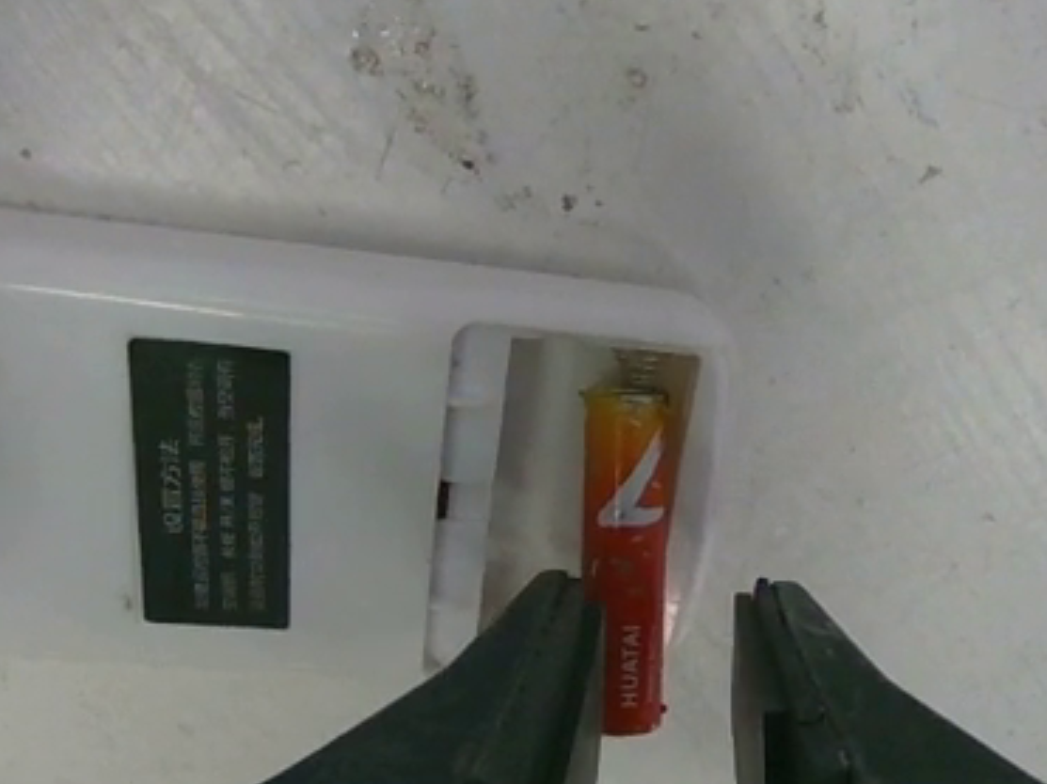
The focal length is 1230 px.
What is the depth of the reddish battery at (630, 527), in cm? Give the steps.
Real size ≈ 4.6 cm
Opposite edges: (630, 368), (630, 734)
Size in pixels = 734 - 368 = 366 px
Depth = focal length · real size / size in pixels = 1230 · 4.6 / 366 = 15.5 cm
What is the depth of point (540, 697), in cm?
10.6
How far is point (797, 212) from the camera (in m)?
0.152
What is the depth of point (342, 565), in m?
0.146
